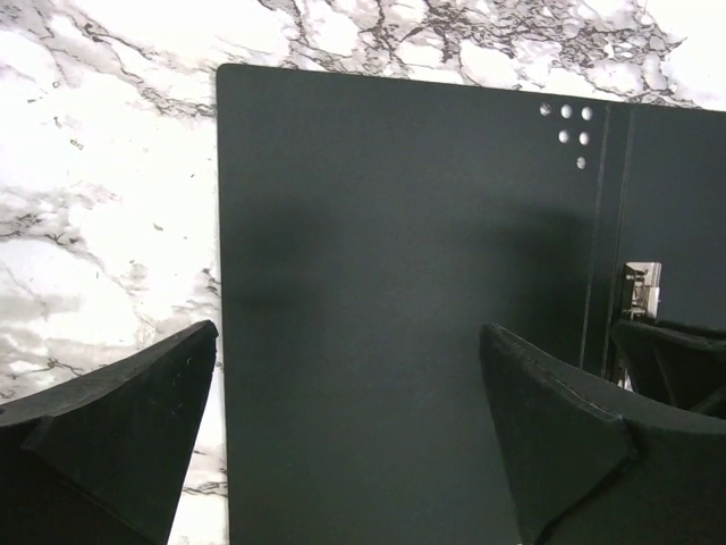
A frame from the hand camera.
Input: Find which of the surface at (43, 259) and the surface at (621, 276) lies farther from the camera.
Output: the surface at (621, 276)
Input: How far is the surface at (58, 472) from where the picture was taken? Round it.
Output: 7 centimetres
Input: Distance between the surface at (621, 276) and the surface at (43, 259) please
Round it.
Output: 35 centimetres
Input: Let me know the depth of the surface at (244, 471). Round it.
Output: 26 centimetres
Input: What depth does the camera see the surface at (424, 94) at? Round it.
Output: 25 centimetres
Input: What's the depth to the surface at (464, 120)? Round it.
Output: 26 centimetres
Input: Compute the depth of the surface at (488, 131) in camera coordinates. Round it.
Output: 26 centimetres
